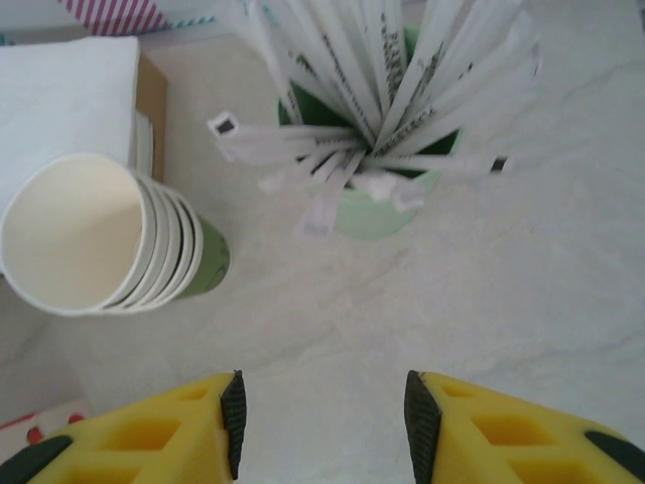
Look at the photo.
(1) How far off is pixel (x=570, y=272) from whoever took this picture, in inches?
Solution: Around 13.4 inches.
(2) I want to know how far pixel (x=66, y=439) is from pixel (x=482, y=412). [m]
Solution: Around 0.069 meters.
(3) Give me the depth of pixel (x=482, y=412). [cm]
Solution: Around 6.9 centimeters.
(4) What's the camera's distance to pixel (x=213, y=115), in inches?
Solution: Around 15.8 inches.
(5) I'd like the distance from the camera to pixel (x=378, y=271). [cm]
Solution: Around 36.1 centimeters.
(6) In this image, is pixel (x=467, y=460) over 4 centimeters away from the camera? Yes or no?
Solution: Yes.
